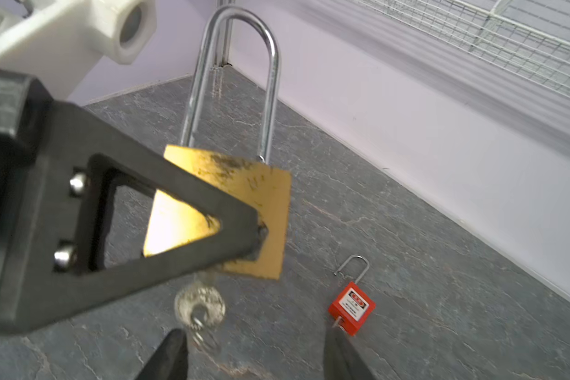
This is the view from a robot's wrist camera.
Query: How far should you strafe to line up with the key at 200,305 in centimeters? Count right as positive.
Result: -2.0
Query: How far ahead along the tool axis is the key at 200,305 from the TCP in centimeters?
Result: 2.4
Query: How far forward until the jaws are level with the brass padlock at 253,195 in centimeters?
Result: 4.9
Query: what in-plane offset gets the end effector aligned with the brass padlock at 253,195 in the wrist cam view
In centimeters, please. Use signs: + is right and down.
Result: (0.1, -2.1)
